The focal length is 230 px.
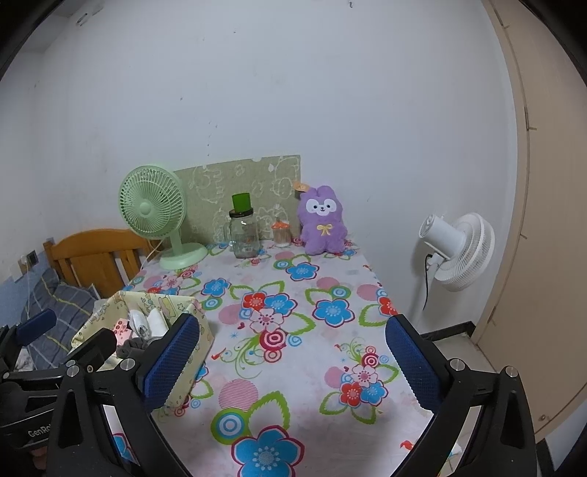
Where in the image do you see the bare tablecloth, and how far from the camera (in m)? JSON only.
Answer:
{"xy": [293, 367], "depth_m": 0.312}

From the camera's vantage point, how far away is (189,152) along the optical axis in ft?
2.17

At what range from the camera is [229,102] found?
598 millimetres

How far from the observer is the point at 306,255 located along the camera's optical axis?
0.66 meters

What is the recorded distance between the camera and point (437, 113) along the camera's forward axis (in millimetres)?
595

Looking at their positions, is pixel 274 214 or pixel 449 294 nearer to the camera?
pixel 274 214

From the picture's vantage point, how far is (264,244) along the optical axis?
747mm

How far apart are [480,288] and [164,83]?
5.769 ft

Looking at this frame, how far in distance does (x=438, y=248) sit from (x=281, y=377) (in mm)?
642

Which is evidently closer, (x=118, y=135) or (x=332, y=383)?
(x=332, y=383)

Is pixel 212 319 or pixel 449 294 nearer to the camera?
pixel 212 319

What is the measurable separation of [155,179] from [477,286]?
1.50 meters

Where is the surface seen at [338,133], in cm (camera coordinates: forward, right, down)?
(65.1, 15.1, -38.2)

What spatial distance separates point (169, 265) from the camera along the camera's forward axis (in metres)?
0.64

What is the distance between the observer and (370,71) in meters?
0.55

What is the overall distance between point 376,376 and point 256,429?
0.18 meters

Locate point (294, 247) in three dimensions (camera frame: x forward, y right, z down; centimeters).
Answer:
(71.6, 0.8, -1.2)

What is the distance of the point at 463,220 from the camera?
2.081ft

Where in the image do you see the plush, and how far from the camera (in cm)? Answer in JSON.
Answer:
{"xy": [321, 219], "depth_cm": 64.5}
